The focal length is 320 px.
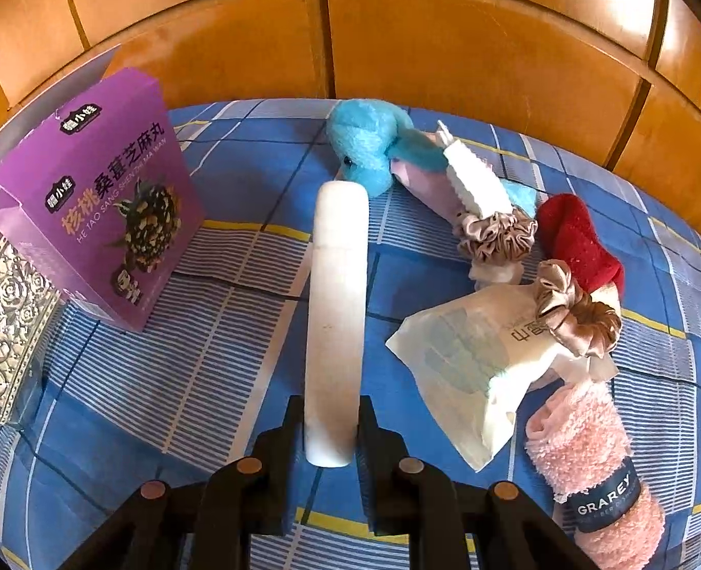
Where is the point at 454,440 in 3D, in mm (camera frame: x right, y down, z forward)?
(43, 61, 111)

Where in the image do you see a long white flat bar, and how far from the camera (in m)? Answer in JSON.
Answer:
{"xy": [338, 311], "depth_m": 0.097}

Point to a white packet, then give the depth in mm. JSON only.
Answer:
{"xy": [469, 357], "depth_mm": 122}

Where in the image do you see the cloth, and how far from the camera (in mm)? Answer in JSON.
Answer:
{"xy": [213, 373], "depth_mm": 153}

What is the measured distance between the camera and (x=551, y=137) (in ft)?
1.017

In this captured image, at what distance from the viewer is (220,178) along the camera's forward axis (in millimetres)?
242

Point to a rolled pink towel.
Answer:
[591, 470]

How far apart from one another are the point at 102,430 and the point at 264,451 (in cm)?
13.2

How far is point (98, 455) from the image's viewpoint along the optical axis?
11.8cm

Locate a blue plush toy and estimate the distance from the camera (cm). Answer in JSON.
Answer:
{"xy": [366, 141], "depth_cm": 18.6}

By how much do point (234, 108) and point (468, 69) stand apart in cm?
27.7

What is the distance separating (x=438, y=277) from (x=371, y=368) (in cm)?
7.1

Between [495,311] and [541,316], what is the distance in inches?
0.87

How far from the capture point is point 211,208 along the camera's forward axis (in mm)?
222

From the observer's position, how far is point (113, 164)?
114 millimetres

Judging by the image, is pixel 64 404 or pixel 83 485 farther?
pixel 64 404

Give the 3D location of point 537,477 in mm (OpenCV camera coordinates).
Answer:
(100, 95, 120)

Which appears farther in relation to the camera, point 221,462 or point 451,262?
point 451,262

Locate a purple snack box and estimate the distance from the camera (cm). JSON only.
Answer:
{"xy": [105, 203], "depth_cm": 11.6}

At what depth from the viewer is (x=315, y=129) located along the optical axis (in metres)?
0.282

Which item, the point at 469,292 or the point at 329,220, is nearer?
the point at 329,220

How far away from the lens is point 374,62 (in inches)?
11.87

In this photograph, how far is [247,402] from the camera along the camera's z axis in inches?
5.73
